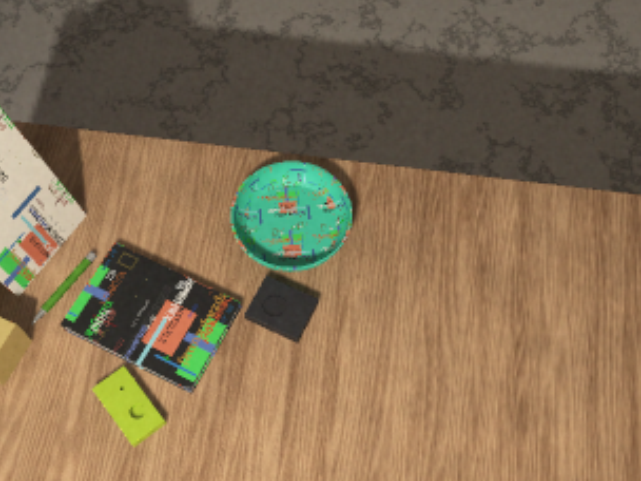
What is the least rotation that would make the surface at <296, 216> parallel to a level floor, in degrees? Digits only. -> 0
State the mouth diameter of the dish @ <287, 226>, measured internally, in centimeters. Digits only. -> 14.3
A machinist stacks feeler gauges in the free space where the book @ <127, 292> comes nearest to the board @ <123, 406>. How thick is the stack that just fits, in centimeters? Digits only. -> 0.8
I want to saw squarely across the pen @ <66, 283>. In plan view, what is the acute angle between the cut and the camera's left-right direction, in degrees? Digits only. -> 33
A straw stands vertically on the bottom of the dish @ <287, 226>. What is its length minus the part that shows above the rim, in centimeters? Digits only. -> 2.9
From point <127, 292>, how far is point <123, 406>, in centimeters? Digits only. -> 13.8
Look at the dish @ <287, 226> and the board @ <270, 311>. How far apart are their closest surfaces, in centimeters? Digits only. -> 1.0
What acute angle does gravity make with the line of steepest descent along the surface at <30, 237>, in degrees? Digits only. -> 16
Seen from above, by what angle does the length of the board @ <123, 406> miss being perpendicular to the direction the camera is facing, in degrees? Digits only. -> 51
